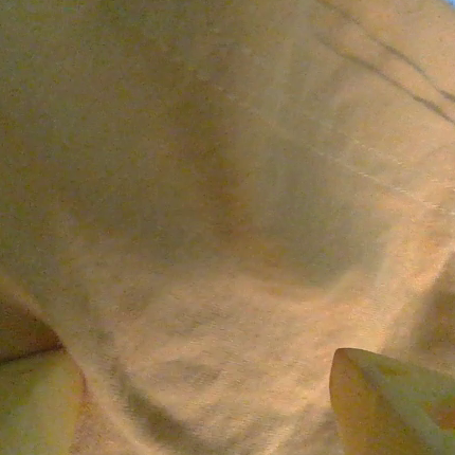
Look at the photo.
forward gap from fingertips along the gripper's pointing direction to the cloth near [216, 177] ... 0.7 inches.
Image vertical correction to aim the gripper at the cloth ... Up.
gripper lateral delta to the cloth ... 0.1 inches right.
